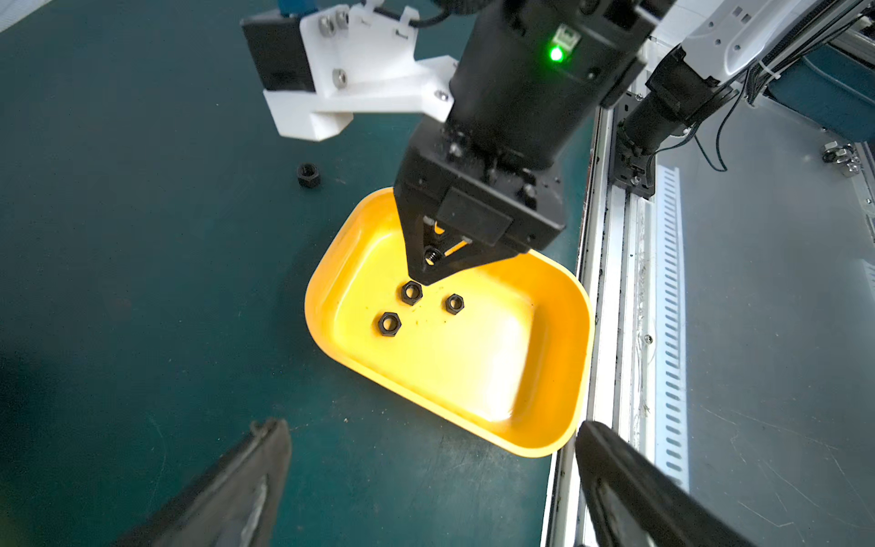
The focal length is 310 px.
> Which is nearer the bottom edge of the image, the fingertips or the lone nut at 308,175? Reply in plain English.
The fingertips are nearer the bottom of the image than the lone nut at 308,175.
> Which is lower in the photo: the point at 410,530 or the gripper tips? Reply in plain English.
In the photo, the point at 410,530 appears lower than the gripper tips.
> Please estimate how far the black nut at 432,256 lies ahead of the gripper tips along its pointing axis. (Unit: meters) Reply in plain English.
The black nut at 432,256 lies ahead of the gripper tips, along the gripper axis, by 0.111 m.
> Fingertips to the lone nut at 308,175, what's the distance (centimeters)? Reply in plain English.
The gap from the gripper tips to the lone nut at 308,175 is around 32.5 cm.
